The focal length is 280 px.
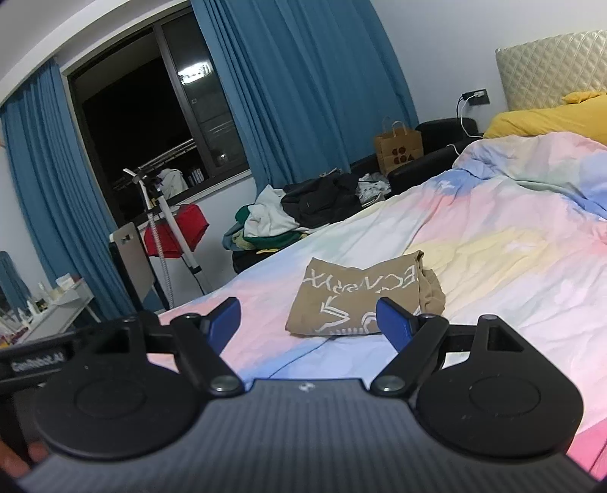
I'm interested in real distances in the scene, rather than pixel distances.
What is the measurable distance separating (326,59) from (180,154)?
1310 millimetres

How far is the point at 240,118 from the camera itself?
1.622m

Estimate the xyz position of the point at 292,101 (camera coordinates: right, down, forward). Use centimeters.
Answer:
(-10.4, -89.4, 169.9)

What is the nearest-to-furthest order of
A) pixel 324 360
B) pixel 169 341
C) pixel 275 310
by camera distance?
pixel 169 341 < pixel 324 360 < pixel 275 310

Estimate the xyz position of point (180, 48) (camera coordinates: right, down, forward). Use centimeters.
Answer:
(-96.0, -141.6, 160.8)

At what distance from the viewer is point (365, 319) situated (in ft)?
1.367

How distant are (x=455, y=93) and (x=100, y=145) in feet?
8.803

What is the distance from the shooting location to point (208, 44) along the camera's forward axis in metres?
1.446

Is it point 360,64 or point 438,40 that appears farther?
point 360,64

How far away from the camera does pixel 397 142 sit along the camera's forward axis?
1658 millimetres

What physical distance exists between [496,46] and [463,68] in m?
0.308

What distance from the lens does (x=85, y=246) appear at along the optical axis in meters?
1.710

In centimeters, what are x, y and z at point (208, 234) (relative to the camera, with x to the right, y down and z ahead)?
(-68.4, -2.1, 185.8)

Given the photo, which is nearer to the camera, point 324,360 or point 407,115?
point 324,360

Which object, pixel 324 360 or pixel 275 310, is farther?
pixel 275 310

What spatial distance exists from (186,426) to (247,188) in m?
1.903

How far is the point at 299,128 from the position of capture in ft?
5.776

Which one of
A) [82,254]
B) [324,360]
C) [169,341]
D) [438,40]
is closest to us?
[169,341]

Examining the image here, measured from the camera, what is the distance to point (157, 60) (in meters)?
1.677

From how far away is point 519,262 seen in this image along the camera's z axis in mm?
411

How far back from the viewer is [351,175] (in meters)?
1.523

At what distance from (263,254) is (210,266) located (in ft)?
2.158

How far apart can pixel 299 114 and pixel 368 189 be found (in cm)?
69.9
